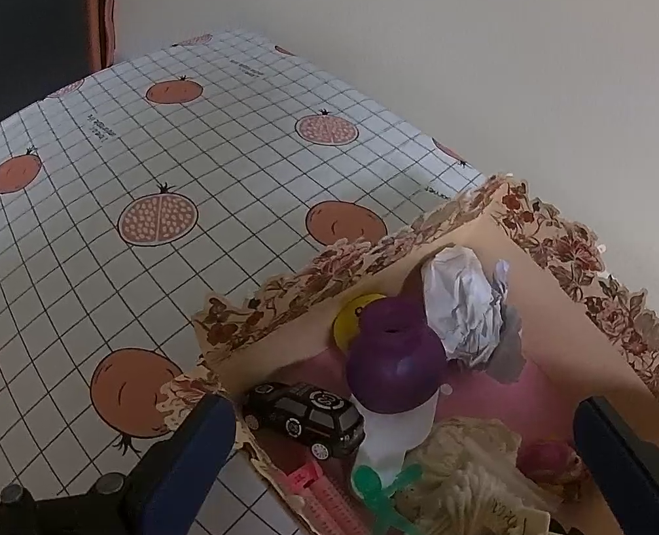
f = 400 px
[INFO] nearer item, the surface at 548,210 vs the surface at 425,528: surface at 425,528
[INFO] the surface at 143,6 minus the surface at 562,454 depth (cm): 66.6
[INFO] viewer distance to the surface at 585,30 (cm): 30.9
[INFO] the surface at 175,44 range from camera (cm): 52.5
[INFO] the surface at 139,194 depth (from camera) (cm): 33.5
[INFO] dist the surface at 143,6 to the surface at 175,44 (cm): 61.1
